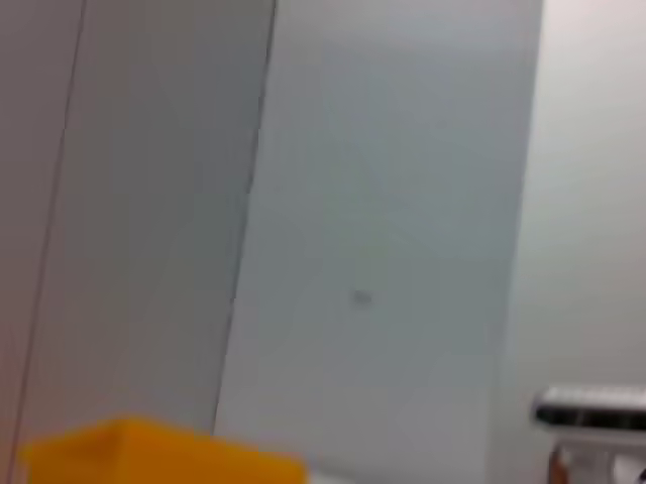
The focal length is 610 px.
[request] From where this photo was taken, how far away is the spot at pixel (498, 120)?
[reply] 88.3 centimetres
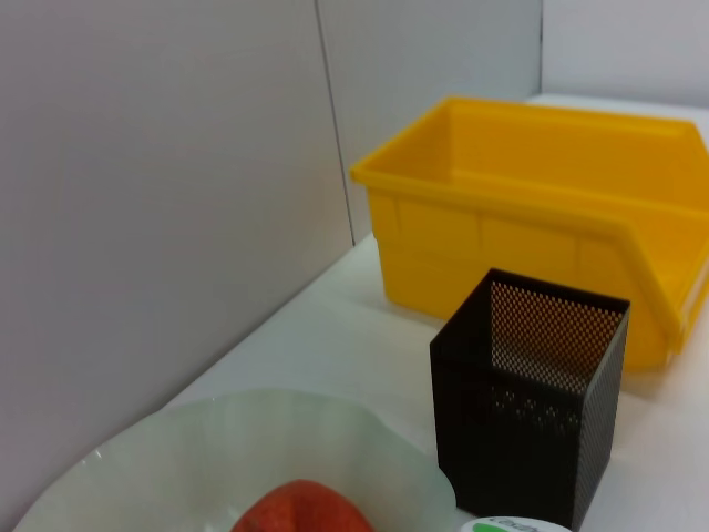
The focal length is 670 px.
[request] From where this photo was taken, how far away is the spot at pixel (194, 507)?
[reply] 38.1 centimetres
